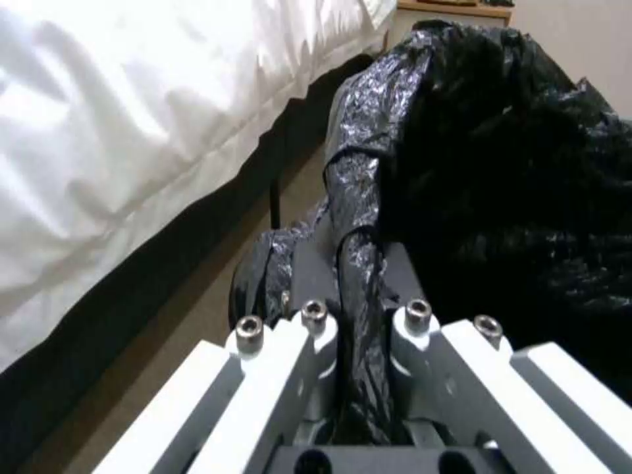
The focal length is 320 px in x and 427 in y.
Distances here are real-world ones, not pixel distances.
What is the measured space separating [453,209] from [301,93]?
530 mm

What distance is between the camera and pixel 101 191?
10.81 inches

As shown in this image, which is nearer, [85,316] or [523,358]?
[523,358]

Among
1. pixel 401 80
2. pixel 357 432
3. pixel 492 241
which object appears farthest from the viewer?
pixel 492 241

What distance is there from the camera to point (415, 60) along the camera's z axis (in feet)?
0.41

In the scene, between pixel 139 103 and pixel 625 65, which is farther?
pixel 625 65

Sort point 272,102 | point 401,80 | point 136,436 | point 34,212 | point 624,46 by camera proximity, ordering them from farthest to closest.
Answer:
point 624,46
point 272,102
point 34,212
point 401,80
point 136,436

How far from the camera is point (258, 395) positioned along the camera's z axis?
0.228ft

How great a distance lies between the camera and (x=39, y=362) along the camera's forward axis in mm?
300

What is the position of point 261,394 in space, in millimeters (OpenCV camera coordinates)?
(-11, 26, 69)

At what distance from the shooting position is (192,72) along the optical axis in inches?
13.49

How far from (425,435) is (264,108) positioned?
18.45 inches

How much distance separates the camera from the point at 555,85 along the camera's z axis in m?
0.16

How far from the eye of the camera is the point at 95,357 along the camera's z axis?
363mm

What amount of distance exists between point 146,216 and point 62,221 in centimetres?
8.6

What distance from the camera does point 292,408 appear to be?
0.08 meters

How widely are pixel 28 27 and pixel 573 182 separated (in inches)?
13.56

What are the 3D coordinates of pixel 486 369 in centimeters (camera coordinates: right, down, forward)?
(3.7, 2.2, 6.9)

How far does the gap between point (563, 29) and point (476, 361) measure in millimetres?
1648

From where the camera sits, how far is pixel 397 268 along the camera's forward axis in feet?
0.35

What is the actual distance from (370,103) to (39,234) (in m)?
0.26

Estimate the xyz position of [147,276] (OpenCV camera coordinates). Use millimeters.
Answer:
(-215, 41, 414)

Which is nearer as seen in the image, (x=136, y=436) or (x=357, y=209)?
(x=136, y=436)
